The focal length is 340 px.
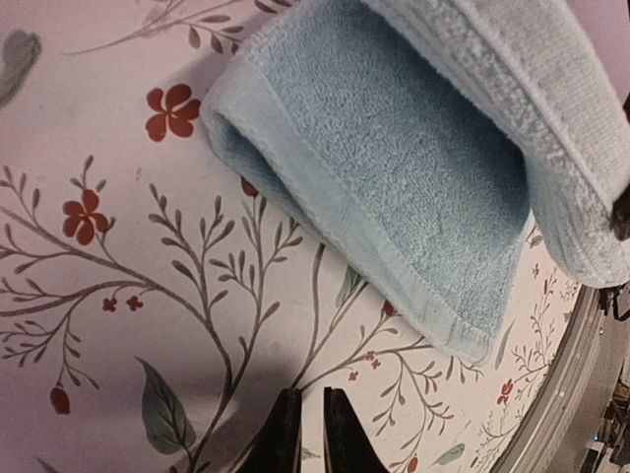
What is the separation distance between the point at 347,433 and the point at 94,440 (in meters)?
0.070

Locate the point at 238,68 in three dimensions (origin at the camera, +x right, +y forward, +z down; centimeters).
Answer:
(-1.9, 8.0, -4.3)

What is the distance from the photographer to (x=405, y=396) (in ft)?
0.407

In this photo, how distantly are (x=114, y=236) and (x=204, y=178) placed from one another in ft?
0.092

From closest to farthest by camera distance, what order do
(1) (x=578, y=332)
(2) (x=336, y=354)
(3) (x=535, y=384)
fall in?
(2) (x=336, y=354) < (3) (x=535, y=384) < (1) (x=578, y=332)

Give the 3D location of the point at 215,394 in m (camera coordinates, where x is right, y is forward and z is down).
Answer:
(-0.028, 0.086, 0.047)

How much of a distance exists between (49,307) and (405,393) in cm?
12.8

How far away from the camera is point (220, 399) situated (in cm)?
8.7

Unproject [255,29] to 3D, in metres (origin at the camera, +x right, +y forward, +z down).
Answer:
(-0.018, 0.092, -0.064)

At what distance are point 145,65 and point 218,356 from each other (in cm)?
8.3

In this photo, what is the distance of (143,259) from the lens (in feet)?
0.255

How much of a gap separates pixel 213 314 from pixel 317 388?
0.044 meters

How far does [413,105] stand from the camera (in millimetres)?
112

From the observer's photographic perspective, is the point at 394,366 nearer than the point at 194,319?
No

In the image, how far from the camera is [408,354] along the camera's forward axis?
12.4 centimetres

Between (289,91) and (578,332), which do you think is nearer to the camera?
(289,91)

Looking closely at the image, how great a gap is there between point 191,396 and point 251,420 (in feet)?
0.069

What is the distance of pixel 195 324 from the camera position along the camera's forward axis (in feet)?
0.276

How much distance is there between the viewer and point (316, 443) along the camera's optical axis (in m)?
0.103

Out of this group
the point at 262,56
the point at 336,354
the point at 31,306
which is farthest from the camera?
the point at 336,354

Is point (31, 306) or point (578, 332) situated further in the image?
point (578, 332)

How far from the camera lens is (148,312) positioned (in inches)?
3.07

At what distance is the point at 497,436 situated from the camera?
6.81 inches
